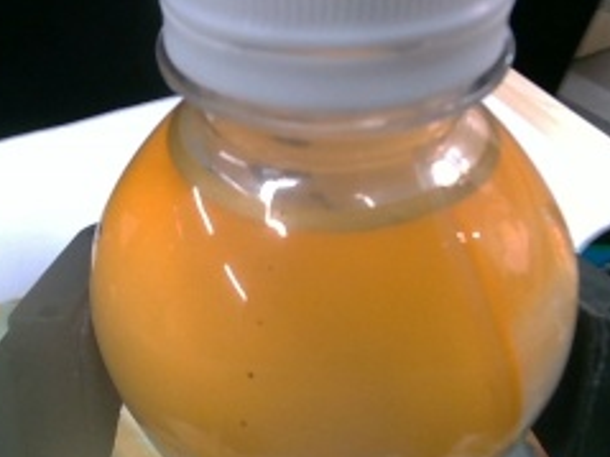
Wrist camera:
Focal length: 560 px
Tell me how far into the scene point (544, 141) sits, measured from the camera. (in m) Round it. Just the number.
0.42
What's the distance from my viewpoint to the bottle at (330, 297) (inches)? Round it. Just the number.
2
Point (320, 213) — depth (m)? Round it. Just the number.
0.06
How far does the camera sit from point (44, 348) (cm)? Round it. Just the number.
7
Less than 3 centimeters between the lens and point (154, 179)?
Nope.
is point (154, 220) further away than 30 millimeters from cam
Yep.
